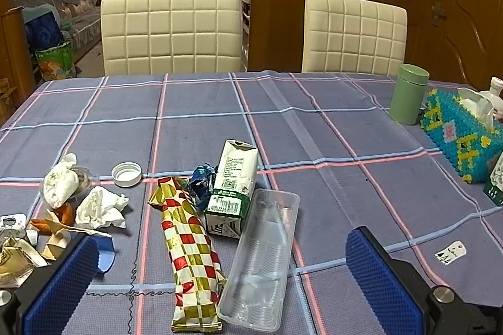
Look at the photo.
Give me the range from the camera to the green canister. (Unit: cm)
49.3

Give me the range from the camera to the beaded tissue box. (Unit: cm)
36.8

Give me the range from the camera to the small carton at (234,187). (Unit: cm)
31.0

